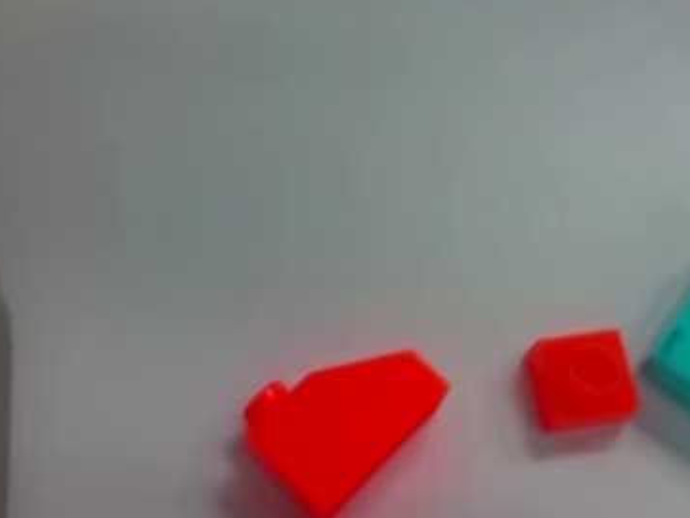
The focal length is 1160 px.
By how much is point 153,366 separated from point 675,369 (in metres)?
0.095

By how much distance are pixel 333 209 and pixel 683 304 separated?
6.9 centimetres

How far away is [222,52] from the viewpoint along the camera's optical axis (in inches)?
9.42

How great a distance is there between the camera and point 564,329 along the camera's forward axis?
22.3 centimetres

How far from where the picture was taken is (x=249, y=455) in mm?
209

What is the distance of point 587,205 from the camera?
0.232 metres

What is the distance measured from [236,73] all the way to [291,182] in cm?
2.7

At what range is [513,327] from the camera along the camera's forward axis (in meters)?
0.222

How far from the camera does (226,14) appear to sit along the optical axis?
0.796ft

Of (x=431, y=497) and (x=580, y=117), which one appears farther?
(x=580, y=117)

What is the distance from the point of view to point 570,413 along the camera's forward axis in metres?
0.209

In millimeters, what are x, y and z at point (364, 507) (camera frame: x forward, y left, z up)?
(209, -3, -44)

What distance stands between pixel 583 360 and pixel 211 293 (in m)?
0.070

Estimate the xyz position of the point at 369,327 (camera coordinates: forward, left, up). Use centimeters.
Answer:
(22.1, -0.5, -1.3)

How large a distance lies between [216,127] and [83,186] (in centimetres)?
2.9

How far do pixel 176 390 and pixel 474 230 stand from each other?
0.215ft

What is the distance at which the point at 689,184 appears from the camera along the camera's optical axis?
0.773 feet

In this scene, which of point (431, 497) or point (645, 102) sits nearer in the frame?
point (431, 497)

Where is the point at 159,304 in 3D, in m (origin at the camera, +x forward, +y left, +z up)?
(0.220, 0.035, -0.009)

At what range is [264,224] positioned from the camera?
22.7cm
